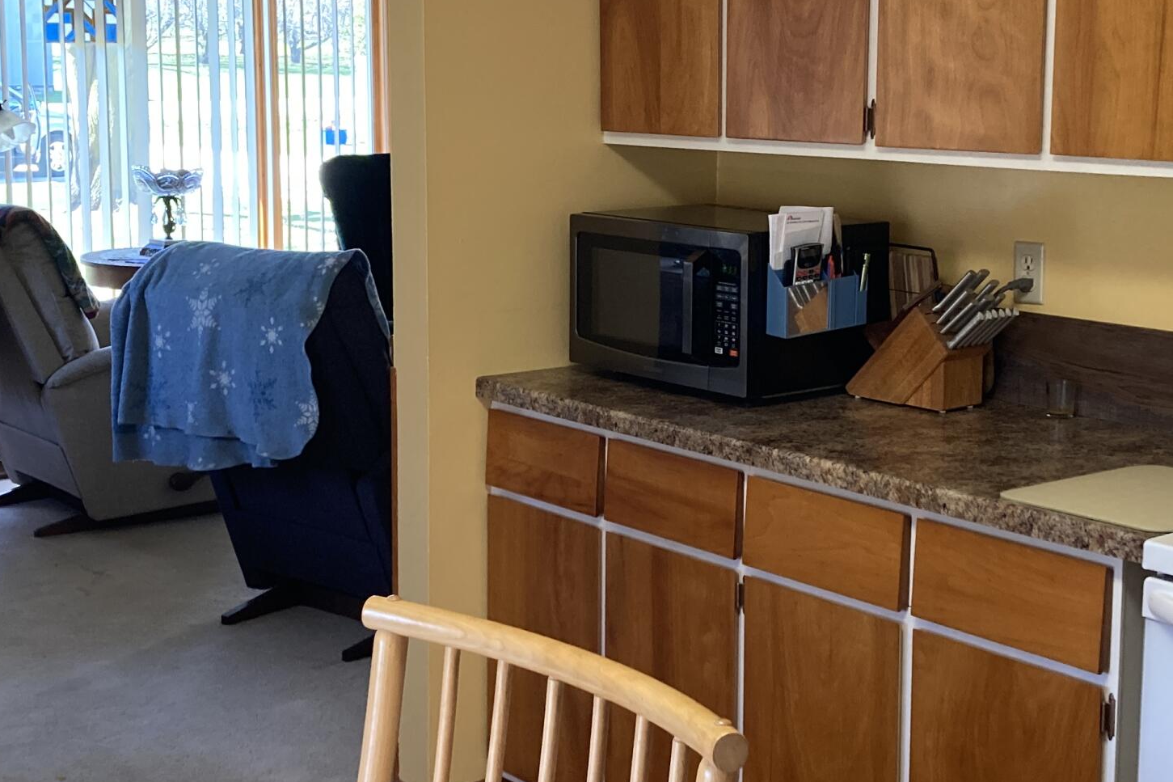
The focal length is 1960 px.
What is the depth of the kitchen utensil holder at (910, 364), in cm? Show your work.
Edges: (885, 339), (982, 400)
Physical span ≈ 21.4 cm
Span in the image = √((982 - 885)² + (400 - 339)²) = 115 px
Depth = focal length × physical span / span in the image = 1960 × 21.4 / 115 = 364.7 cm
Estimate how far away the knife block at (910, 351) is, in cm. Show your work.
Edges: (849, 382), (988, 381)
Physical span ≈ 25.9 cm
Span in the image = √((988 - 849)² + (382 - 381)²) = 139 px
Depth = focal length × physical span / span in the image = 1960 × 25.9 / 139 = 365.2 cm
